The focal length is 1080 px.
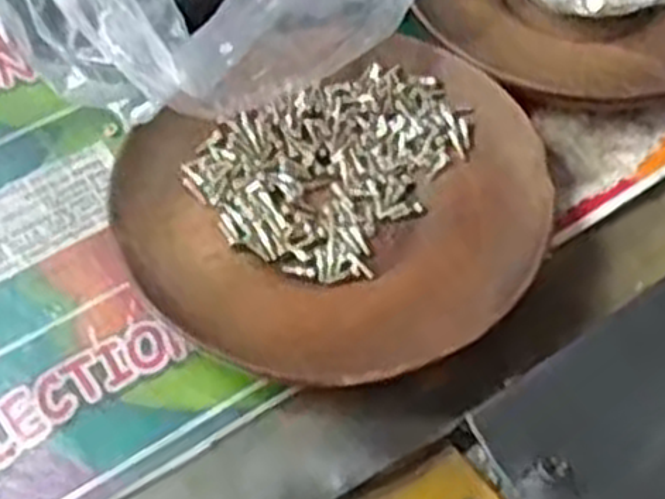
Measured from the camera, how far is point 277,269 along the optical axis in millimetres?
285

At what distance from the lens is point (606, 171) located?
30.8cm

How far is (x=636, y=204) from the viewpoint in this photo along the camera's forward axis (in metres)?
0.30

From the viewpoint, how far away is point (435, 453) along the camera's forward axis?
26.4 centimetres

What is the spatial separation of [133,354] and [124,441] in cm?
2.4

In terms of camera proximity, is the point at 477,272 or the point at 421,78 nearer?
the point at 477,272

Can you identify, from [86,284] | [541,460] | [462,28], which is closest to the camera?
[541,460]

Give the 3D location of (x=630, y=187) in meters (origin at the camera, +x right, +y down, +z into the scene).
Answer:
(0.085, -0.018, 0.305)

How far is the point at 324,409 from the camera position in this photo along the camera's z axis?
266 mm

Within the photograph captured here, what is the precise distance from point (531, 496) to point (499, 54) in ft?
0.46

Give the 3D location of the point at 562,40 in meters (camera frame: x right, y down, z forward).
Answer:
(0.071, -0.065, 0.330)

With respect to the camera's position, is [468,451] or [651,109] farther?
[651,109]

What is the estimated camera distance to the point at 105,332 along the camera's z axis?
287 millimetres

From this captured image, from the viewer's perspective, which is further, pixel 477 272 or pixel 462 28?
pixel 462 28

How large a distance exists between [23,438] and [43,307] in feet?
0.12

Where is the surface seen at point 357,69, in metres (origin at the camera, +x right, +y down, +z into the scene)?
(0.008, -0.055, 0.328)

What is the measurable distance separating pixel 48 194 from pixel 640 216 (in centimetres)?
16.9

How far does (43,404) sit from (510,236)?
12.6 cm

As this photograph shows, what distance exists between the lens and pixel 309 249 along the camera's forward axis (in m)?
0.29

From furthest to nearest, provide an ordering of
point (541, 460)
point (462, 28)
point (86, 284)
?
point (462, 28) → point (86, 284) → point (541, 460)

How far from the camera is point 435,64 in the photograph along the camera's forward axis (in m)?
0.32

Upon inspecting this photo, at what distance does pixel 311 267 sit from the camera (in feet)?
0.94
